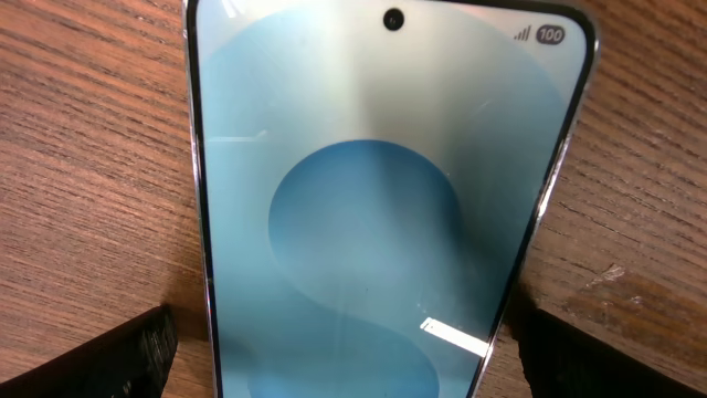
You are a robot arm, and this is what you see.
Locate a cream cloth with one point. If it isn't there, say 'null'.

null

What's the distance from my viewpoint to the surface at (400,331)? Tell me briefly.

About 0.087 m.

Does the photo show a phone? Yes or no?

Yes

